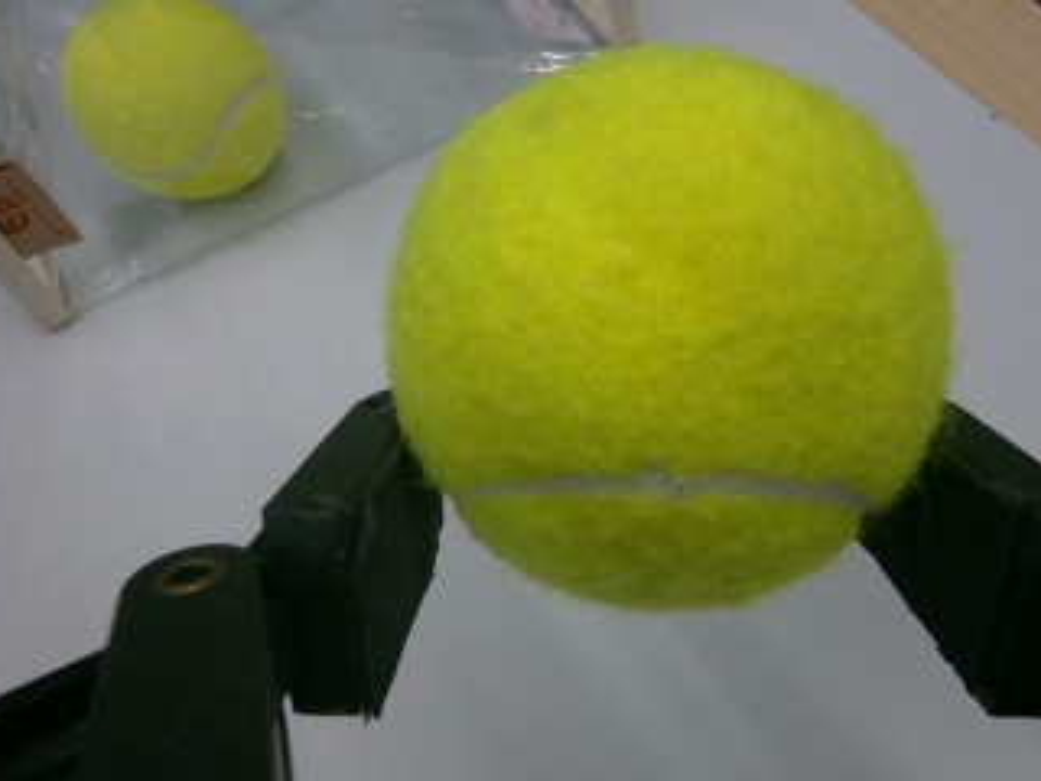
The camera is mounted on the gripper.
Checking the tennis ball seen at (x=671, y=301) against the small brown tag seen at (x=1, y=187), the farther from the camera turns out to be the small brown tag.
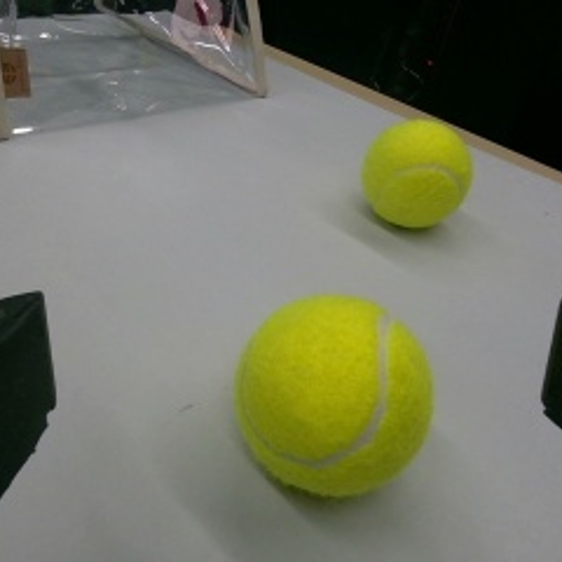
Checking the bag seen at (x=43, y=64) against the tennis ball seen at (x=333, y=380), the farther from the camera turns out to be the bag.
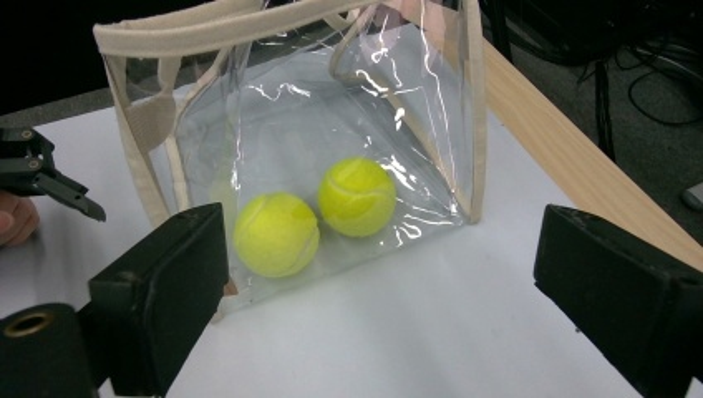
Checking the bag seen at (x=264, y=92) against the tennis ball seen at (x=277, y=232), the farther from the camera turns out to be the bag.
